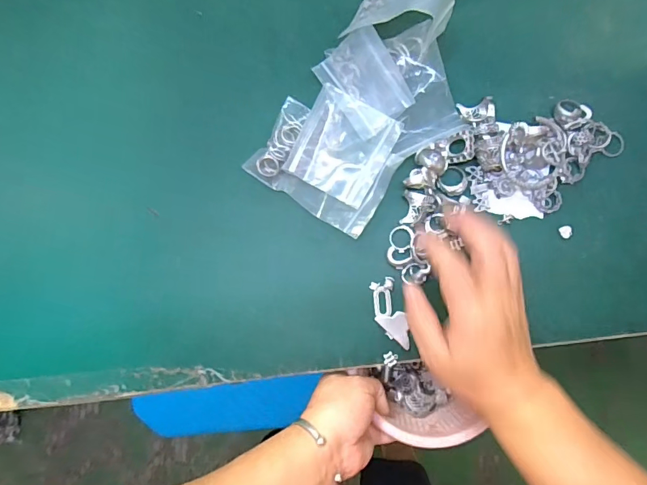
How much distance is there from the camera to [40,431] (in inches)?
44.72

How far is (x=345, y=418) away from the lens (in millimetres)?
336

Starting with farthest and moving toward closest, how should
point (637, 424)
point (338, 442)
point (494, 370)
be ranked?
1. point (637, 424)
2. point (338, 442)
3. point (494, 370)

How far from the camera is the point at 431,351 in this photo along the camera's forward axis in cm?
30.1

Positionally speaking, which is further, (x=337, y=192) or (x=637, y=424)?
(x=637, y=424)

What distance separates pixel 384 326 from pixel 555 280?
0.149 m

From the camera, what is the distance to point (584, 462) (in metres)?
0.255

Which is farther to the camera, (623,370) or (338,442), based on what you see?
(623,370)

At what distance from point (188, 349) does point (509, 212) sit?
0.299 meters

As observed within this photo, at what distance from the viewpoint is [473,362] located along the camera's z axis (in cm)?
28.8

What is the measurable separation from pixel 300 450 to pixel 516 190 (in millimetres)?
268

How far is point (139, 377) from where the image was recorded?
1.278 ft

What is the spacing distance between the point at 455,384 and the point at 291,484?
0.131m

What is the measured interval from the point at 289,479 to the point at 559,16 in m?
0.436

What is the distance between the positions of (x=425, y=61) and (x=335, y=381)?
0.274 metres

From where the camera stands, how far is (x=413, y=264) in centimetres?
36.6

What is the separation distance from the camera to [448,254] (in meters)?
0.297

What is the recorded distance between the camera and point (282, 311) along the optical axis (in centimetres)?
38.2

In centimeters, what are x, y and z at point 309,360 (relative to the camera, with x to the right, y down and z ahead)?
(-1.1, 10.0, 37.4)

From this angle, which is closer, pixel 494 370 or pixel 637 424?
pixel 494 370

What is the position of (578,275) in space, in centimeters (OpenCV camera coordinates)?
(21.4, 2.7, 35.6)

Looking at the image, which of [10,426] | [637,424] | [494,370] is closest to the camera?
[494,370]

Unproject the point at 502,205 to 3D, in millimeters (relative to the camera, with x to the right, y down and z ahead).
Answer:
(152, -31, 366)
